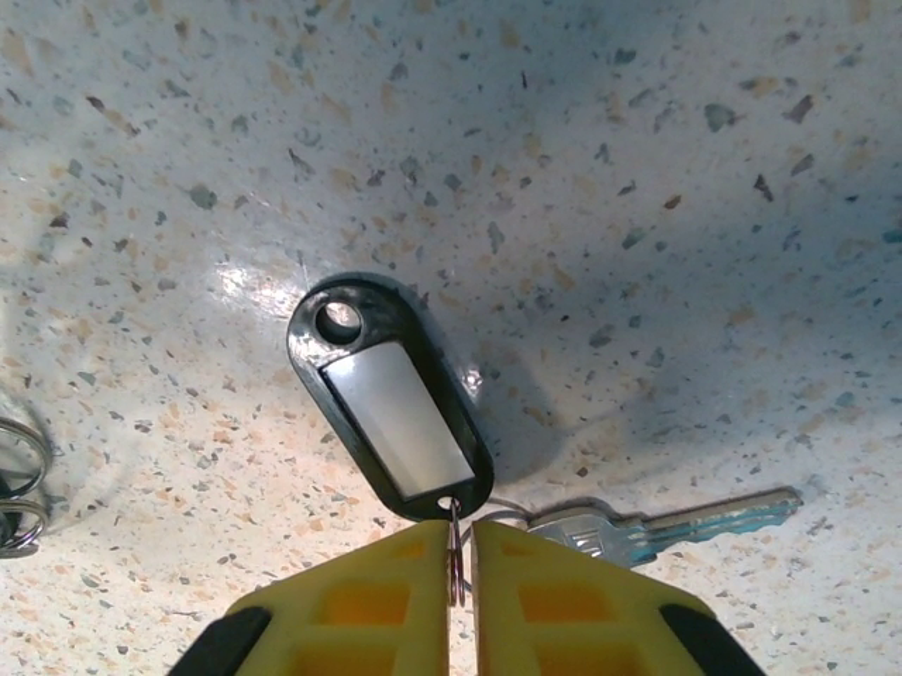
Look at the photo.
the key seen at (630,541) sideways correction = 33 millimeters right
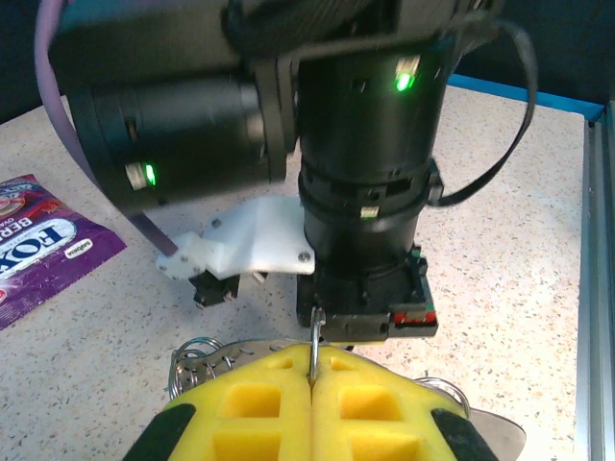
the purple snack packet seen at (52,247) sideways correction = 226 millimeters left
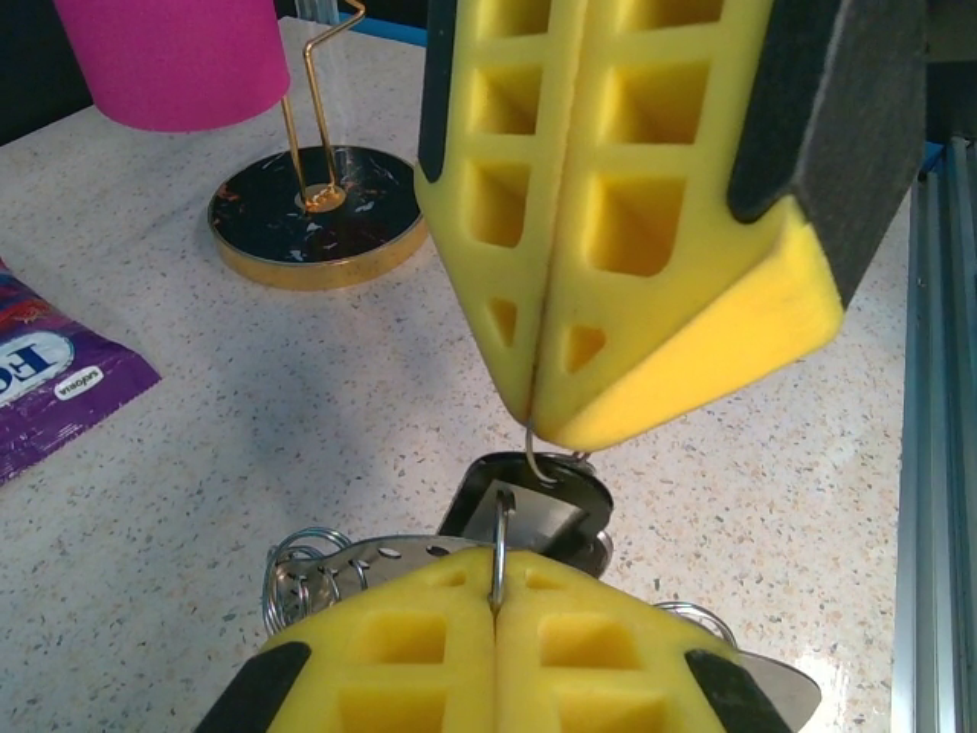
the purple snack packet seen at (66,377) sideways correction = 226 millimeters left
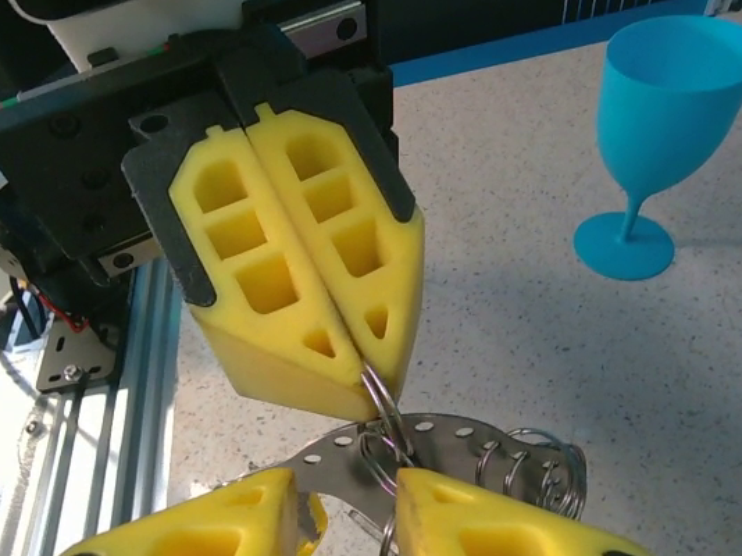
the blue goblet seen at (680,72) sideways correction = 219 millimeters right
